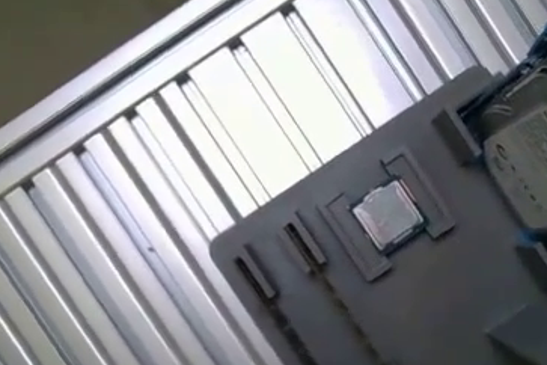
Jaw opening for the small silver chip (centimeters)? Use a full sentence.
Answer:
The small silver chip has a width of 3.4 centimetres.
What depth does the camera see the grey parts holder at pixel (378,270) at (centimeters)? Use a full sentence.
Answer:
The grey parts holder at pixel (378,270) is at a depth of 35.9 centimetres.
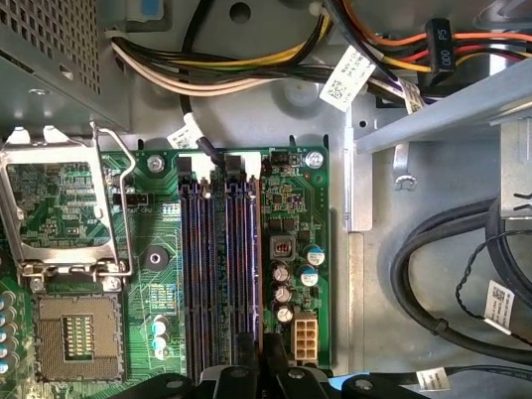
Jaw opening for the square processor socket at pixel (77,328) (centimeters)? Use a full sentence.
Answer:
The square processor socket at pixel (77,328) has a width of 4.0 centimetres.
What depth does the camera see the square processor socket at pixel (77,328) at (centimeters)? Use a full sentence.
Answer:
The square processor socket at pixel (77,328) is at a depth of 18.3 centimetres.
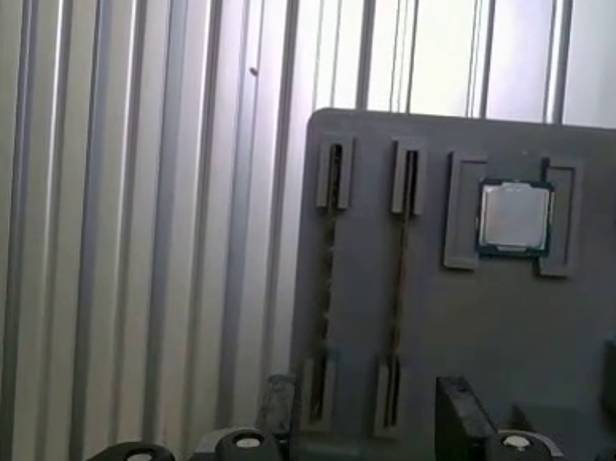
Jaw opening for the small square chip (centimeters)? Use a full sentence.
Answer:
The small square chip has a width of 3.5 centimetres.
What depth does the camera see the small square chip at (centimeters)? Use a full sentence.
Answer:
The small square chip is at a depth of 30.5 centimetres.
